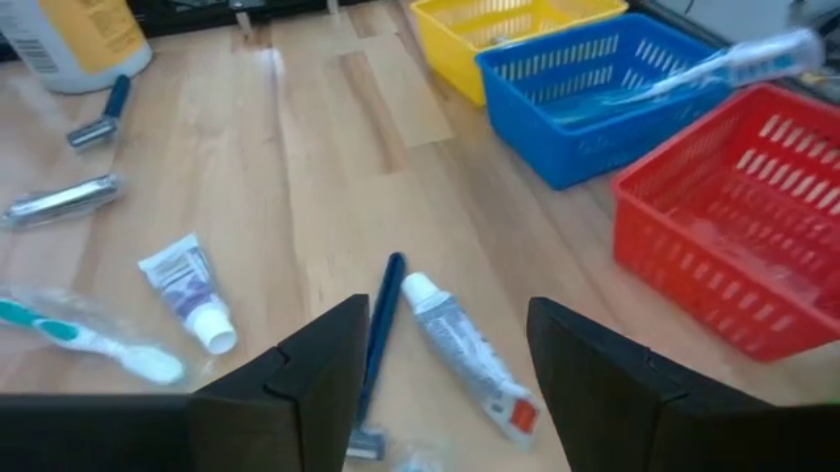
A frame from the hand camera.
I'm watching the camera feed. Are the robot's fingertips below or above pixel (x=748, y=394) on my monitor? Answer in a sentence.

In the camera image, the robot's fingertips are above pixel (x=748, y=394).

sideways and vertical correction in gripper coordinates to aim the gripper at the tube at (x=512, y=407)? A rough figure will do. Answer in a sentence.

In the gripper's frame, pointing the fingers straight at the tube at (x=512, y=407) calls for a shift of 1 in to the right and 3 in down.

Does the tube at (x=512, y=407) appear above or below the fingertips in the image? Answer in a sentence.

The tube at (x=512, y=407) appears below the fingertips in the image.

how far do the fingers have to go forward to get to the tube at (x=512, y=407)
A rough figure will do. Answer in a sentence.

The gripper's remaining advance to be level with the tube at (x=512, y=407) is 2 in.

